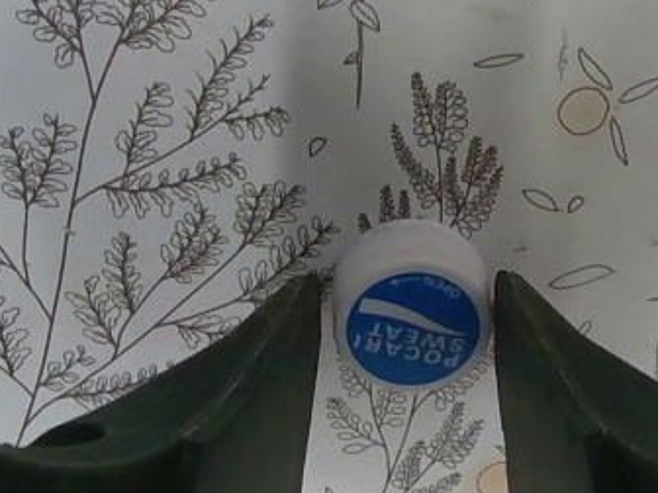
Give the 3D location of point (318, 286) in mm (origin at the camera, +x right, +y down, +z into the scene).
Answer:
(-2, 7, 142)

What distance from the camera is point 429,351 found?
13.9cm

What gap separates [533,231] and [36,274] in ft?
0.32

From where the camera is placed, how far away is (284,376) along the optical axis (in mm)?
109

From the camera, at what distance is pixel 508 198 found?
0.14 meters

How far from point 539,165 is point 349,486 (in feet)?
0.29

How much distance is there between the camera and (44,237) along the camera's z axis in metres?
0.15

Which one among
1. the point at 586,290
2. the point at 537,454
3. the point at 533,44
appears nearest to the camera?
the point at 537,454

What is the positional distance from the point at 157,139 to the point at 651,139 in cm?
9.0

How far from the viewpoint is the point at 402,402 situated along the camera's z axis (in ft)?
0.55

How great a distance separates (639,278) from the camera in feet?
0.49

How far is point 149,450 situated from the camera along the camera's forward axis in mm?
68

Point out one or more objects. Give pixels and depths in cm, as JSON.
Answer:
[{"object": "blue cap", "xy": [408, 313], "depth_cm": 13.7}]

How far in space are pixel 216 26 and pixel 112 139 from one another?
2.9 cm

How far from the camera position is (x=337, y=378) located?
165 millimetres

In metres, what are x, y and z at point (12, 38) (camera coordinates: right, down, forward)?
(-0.054, -0.036, 0.134)

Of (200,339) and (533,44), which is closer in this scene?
(533,44)

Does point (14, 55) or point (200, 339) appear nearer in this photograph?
point (14, 55)
